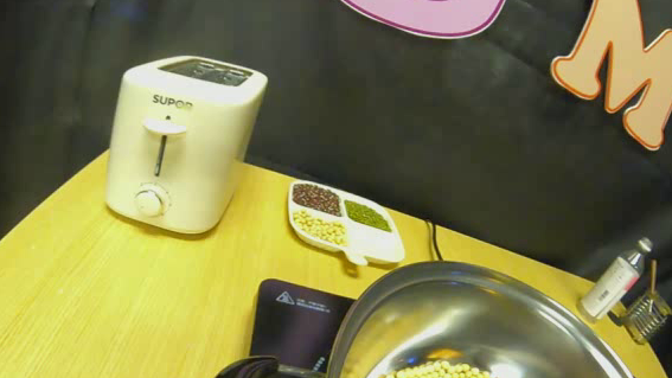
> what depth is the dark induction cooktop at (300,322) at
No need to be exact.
23 centimeters
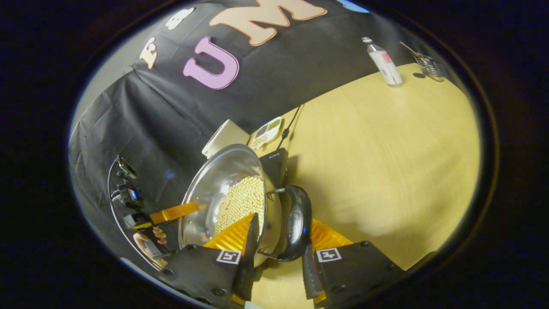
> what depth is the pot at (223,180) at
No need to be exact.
33 centimeters
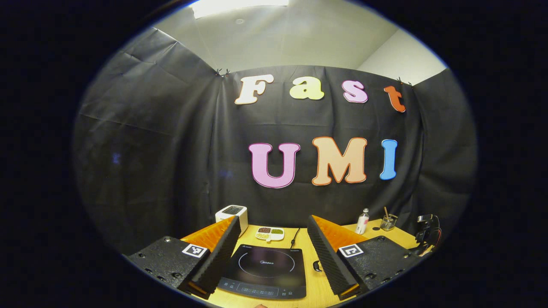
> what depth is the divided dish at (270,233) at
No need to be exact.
64 centimeters
